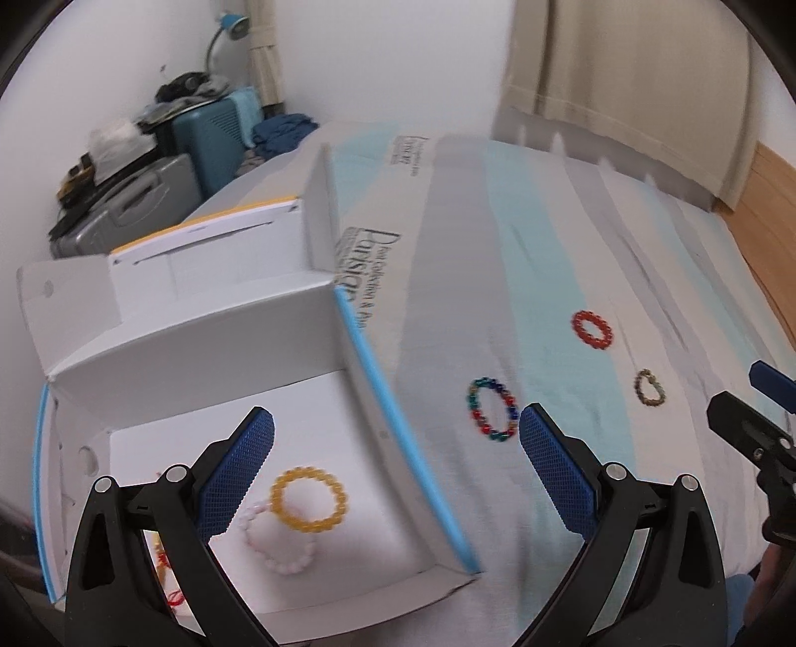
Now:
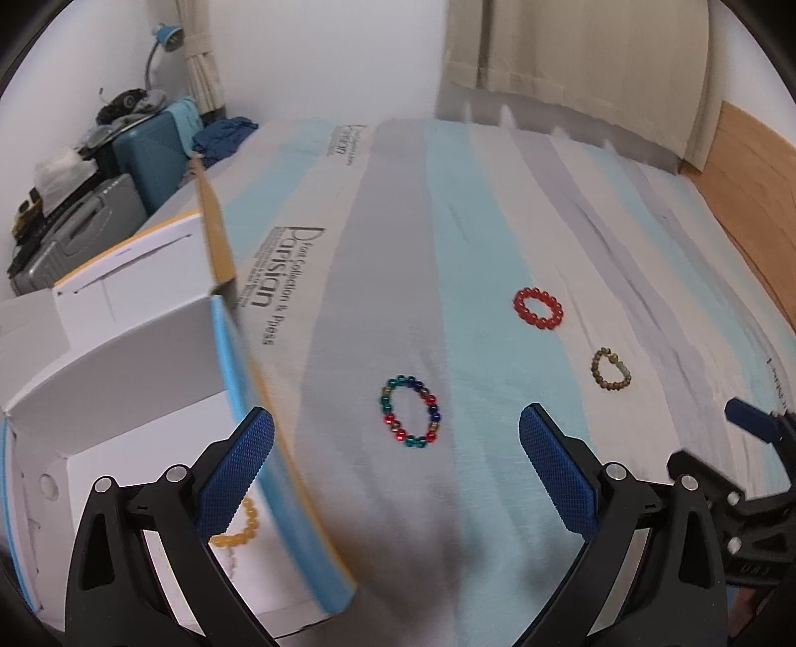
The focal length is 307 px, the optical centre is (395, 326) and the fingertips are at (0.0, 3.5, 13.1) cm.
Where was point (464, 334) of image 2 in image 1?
[534, 346]
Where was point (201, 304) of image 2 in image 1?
[322, 291]
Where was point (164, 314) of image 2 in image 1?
[272, 297]
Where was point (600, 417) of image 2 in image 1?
[641, 428]
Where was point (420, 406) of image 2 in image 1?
[500, 406]
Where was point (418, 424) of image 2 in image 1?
[500, 421]
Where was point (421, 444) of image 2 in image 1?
[503, 438]
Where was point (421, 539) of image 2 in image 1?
[502, 523]
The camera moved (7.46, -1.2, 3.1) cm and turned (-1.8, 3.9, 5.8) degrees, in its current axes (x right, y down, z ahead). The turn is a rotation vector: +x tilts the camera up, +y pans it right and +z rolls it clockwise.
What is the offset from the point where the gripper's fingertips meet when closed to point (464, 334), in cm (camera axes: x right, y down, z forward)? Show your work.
In image 1: (534, 346)
Lens distortion: too large to triangulate
Depth ≈ 34.2 cm
Right of the camera = (x - centre x) × depth / focal length = (464 - 395) × 34.2 / 307 = 7.7 cm
Down from the camera = (y - centre y) × depth / focal length = (334 - 326) × 34.2 / 307 = 0.9 cm
Offset = (right, down, depth) - fingertips = (7.7, 0.9, 34.2) - (0.0, 3.5, 13.1) = (7.7, -2.6, 21.1) cm
Is that point where the fingertips would close? no
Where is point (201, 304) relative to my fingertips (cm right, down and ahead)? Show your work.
In image 1: (322, 291)
Lens distortion: too large to triangulate
Depth ≈ 20.6 cm
Right of the camera ≈ -15.3 cm
Down from the camera ≈ -1.7 cm
Offset = (right, down, depth) - fingertips = (-15.3, -1.7, 20.6) - (0.0, 3.5, 13.1) = (-15.3, -5.2, 7.5) cm
Is that point where the fingertips would close? no
